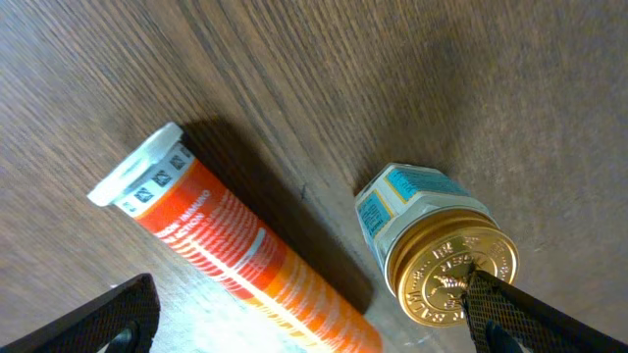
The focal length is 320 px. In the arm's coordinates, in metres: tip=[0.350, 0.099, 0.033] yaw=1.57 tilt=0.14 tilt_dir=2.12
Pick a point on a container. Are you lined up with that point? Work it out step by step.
Container: at (162, 186)
Going straight down, the gripper lands at: (299, 214)
Gap right in the picture ~ -0.044 m
Gap up in the picture ~ 0.027 m
Picture right, in the arm's axes = (cos(yaw), sin(yaw)) = (cos(1.57), sin(1.57)) = (0.001, 1.000)
Picture up, in the arm's axes = (-sin(yaw), cos(yaw)) = (-1.000, 0.001)
Move = gap right * picture right + gap up * picture up = -0.044 * (0.001, 1.000) + 0.027 * (-1.000, 0.001) = (-0.027, -0.044) m
Goal = tip + move = (0.350, 0.099) + (-0.027, -0.044) = (0.323, 0.055) m
Length of the move = sqrt((-0.027)**2 + (-0.044)**2) = 0.052 m
Lined up (within 0.02 m)? 0.052 >= 0.02, so no
